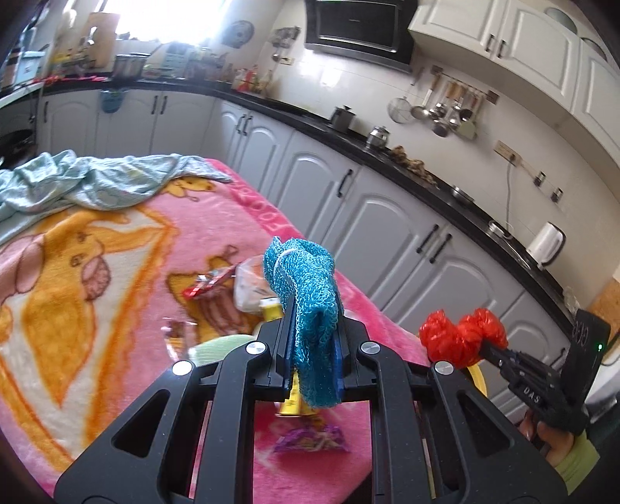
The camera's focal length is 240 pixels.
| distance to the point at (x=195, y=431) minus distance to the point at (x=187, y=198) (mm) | -410 |
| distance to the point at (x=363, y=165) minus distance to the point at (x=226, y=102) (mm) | -432 |
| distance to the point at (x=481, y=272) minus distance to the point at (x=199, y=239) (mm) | 300 |
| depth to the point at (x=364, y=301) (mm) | 418 |
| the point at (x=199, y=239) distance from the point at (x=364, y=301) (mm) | 310 |
